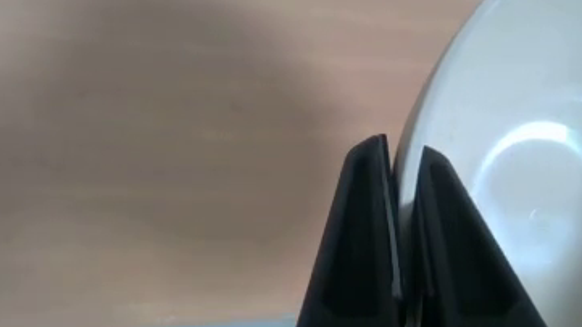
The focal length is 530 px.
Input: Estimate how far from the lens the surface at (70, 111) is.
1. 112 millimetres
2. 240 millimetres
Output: 2.
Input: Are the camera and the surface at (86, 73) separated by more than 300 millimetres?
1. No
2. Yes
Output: 1.
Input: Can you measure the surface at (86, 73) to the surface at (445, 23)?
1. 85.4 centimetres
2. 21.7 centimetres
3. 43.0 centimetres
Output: 2.
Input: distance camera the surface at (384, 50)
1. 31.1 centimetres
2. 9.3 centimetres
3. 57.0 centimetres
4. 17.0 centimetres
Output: 1.
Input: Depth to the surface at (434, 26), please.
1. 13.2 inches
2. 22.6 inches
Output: 1.
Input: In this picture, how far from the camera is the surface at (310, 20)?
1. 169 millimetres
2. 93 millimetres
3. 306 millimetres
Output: 3.
